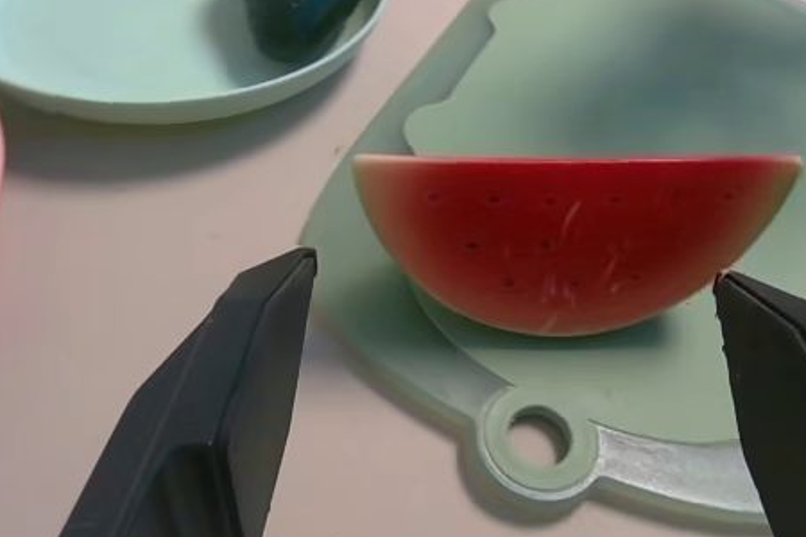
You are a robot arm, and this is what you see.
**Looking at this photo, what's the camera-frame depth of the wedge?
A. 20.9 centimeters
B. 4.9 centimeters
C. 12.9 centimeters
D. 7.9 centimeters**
A. 20.9 centimeters

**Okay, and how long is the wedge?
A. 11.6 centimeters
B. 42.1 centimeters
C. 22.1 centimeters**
A. 11.6 centimeters

